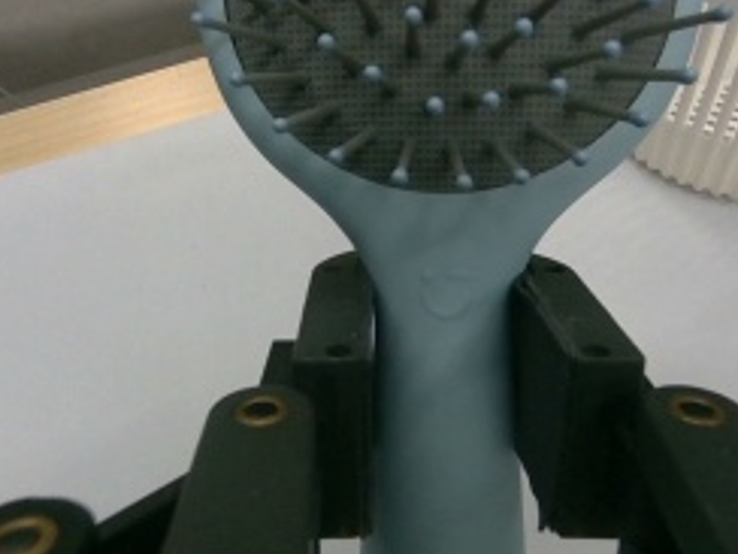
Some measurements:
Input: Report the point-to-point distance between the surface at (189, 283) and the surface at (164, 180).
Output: 7.1 cm
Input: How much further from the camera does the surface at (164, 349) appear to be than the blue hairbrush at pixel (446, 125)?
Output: 16.0 cm
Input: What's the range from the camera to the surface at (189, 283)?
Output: 26.6 cm
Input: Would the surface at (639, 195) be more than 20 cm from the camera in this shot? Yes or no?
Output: yes
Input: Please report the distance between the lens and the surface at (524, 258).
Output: 9.1 cm
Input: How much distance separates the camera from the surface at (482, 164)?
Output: 8.5 cm
